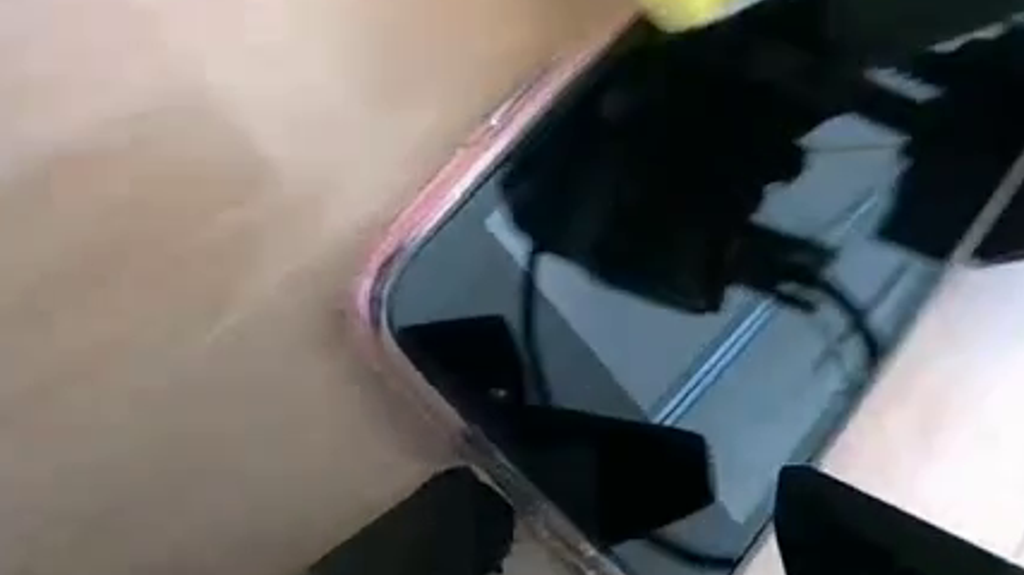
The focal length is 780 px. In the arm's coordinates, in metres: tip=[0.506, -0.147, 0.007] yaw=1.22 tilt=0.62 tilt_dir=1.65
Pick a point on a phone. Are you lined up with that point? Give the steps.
Phone: at (708, 310)
Going straight down, the gripper lands at: (628, 493)
Error right in the image ≈ 0.013 m
Error up in the image ≈ 0.025 m
Image right, in the arm's axes = (cos(yaw), sin(yaw)) = (cos(1.22), sin(1.22)) = (0.344, 0.939)
Image up, in the arm's axes = (-sin(yaw), cos(yaw)) = (-0.939, 0.344)
Move = error right × image right + error up × image up = 0.013 × (0.344, 0.939) + 0.025 × (-0.939, 0.344) = (-0.019, 0.021) m
New position = tip + move = (0.506, -0.147) + (-0.019, 0.021) = (0.487, -0.126) m
Distance to move = √((-0.019)² + 0.021²) = 0.028 m
Lined up (within 0.02 m)? 0.028 ≥ 0.02, so no
